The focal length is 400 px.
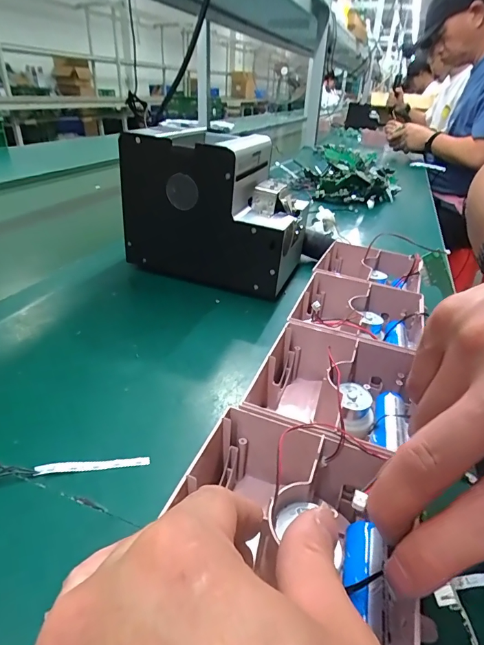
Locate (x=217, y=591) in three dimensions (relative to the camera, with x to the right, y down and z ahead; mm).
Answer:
(-5, 57, 85)

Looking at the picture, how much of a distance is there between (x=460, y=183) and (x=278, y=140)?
1.495 m

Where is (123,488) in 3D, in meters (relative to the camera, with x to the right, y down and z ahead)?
(-0.067, 0.093, 0.223)

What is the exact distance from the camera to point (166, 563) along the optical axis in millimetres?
89

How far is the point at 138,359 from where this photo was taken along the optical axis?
1.067ft

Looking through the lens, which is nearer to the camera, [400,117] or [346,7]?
[346,7]

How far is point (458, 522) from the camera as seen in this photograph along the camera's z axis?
13.0 centimetres

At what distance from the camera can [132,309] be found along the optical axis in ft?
1.289

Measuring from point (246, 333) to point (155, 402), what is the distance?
0.389 feet

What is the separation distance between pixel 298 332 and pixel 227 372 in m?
0.067

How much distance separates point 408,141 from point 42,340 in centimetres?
144.9

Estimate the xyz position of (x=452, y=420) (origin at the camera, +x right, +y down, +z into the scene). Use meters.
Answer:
(0.072, 0.034, 0.136)

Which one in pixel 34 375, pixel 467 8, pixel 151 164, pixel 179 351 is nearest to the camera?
pixel 34 375

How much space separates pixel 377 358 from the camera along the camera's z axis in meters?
0.290

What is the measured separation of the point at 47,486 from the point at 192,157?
0.974 feet

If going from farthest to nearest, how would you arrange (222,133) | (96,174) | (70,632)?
1. (222,133)
2. (96,174)
3. (70,632)

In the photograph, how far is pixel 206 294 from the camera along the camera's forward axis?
425mm

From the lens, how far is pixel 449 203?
137.2cm

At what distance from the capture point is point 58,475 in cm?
22.5

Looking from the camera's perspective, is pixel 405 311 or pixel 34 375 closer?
pixel 34 375

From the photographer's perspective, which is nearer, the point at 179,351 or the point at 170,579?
the point at 170,579

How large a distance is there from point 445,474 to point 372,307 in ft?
0.848

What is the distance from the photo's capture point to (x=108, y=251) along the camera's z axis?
0.514 m
